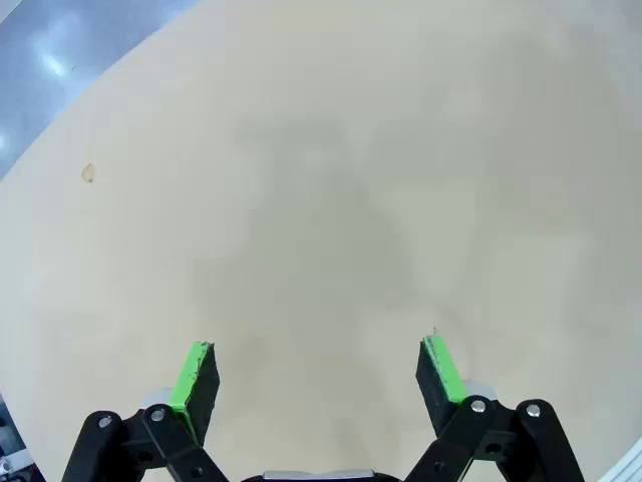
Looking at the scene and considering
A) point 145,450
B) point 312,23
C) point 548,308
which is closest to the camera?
point 145,450

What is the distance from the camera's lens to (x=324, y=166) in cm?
26.3

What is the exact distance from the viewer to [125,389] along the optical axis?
0.847 ft

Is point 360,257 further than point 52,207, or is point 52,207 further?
point 52,207

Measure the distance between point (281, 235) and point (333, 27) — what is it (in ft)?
0.62

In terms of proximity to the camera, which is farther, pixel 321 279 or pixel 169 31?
pixel 169 31

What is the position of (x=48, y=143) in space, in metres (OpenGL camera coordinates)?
(-0.286, 0.109, -0.296)

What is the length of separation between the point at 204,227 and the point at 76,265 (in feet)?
0.44

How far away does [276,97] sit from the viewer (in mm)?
274

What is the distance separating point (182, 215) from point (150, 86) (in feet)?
0.44

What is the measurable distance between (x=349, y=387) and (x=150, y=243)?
0.617 feet

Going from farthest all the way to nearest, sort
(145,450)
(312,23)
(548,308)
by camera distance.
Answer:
1. (312,23)
2. (548,308)
3. (145,450)

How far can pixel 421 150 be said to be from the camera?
258mm

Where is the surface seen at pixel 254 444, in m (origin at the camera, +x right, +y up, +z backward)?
(-0.050, -0.149, -0.244)

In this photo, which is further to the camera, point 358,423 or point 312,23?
point 312,23

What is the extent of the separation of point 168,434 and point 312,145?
0.22m

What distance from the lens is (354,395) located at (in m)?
0.24

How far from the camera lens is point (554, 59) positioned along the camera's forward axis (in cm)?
25.6

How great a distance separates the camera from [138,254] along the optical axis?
27.0cm

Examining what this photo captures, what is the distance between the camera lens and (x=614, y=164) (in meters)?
0.24

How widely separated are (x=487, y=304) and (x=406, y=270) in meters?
0.07

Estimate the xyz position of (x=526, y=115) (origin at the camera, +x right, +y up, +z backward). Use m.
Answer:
(0.169, 0.107, -0.253)

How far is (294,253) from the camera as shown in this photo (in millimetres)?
258
